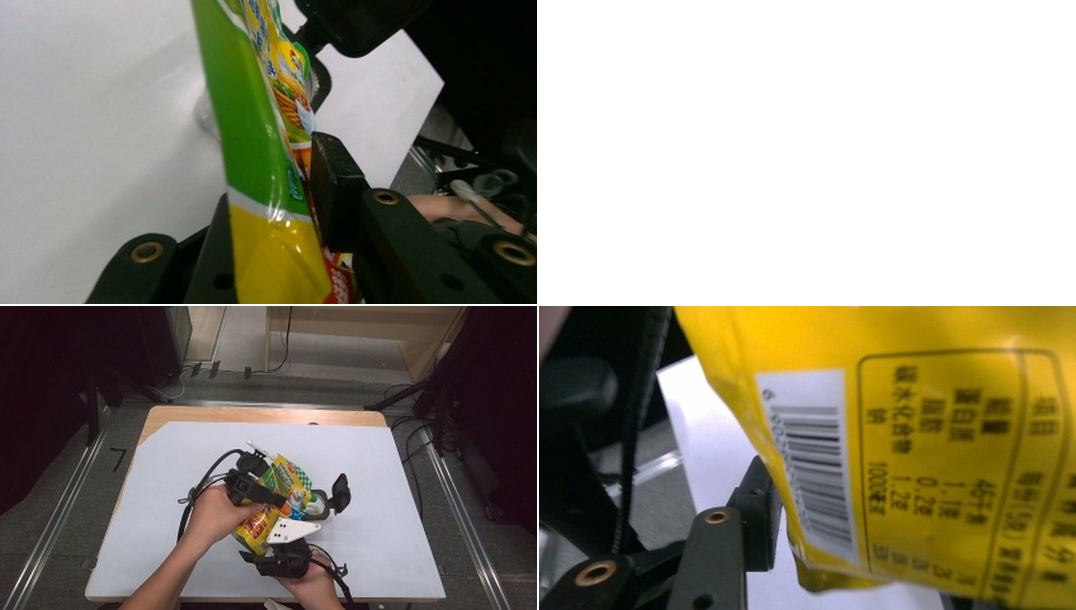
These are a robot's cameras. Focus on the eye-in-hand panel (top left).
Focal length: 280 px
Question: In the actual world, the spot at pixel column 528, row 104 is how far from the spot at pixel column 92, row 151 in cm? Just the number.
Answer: 140.6

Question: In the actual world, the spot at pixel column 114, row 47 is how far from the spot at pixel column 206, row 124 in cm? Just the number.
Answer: 9.6

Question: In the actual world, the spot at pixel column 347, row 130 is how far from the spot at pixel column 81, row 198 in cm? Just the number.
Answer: 26.1

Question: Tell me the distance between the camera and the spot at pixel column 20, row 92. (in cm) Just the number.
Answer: 19.0

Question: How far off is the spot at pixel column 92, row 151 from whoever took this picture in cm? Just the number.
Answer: 20.2

